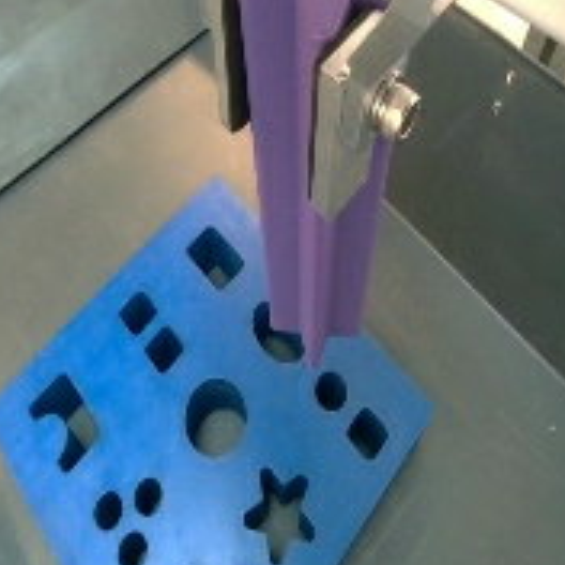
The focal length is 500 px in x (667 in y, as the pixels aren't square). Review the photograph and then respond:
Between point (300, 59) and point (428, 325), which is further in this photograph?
point (428, 325)

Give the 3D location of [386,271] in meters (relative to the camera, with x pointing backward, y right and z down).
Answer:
(-0.451, 0.093, -0.008)

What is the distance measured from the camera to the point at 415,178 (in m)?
0.440

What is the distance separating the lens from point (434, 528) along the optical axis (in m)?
0.371

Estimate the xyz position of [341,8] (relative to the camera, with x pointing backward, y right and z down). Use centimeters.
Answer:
(-11.4, 1.4, -4.8)

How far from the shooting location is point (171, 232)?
40.9 centimetres

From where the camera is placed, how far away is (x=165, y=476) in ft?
1.098

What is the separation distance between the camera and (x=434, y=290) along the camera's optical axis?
445mm

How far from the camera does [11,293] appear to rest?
441 millimetres

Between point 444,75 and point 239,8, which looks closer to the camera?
point 239,8

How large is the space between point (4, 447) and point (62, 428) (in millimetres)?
39

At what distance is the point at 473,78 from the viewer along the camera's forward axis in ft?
1.158

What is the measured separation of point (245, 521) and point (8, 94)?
0.378 m

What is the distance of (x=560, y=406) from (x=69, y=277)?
0.422m

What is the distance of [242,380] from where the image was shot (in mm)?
361

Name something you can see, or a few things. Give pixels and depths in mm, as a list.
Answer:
- peg (287,210): 167 mm
- blue holed block (200,495): 330 mm

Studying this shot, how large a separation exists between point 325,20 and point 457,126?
299 mm

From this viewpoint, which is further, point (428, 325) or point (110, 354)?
point (428, 325)
